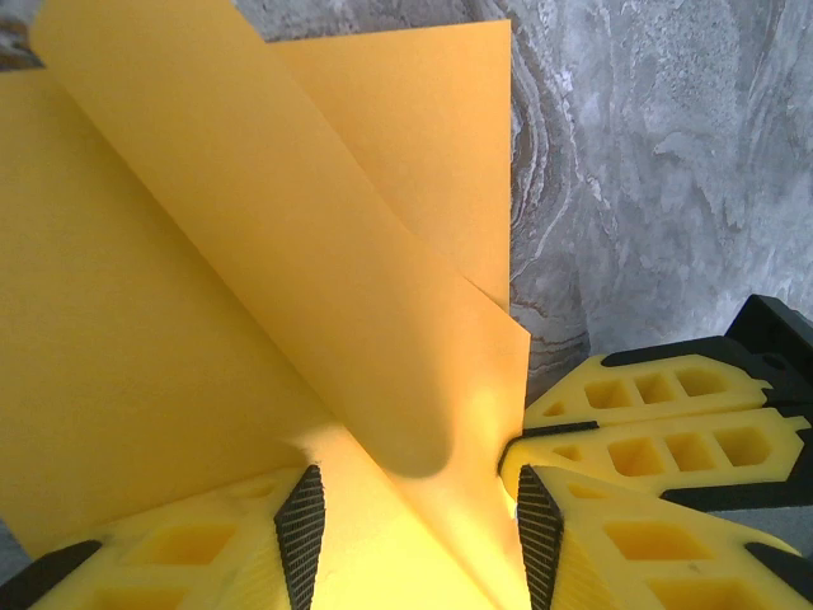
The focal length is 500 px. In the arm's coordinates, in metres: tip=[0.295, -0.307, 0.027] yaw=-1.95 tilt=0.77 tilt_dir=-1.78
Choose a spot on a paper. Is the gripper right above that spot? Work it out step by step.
Paper: at (153, 318)
Where the gripper would land: (395, 476)
Offset right in the image ≈ -0.036 m
Offset up in the image ≈ 0.041 m
Image right, in the arm's axes = (cos(yaw), sin(yaw)) = (cos(-1.95), sin(-1.95)) = (-0.370, -0.929)
Image up, in the arm's axes = (-sin(yaw), cos(yaw)) = (0.929, -0.370)
Move = offset right * image right + offset up * image up = -0.036 * (-0.370, -0.929) + 0.041 * (0.929, -0.370) = (0.051, 0.018) m
Target = tip + move = (0.295, -0.307) + (0.051, 0.018) = (0.346, -0.289) m
Length of the move = sqrt(0.051^2 + 0.018^2) = 0.054 m
Lined up (within 0.02 m)? 0.054 >= 0.02, so no
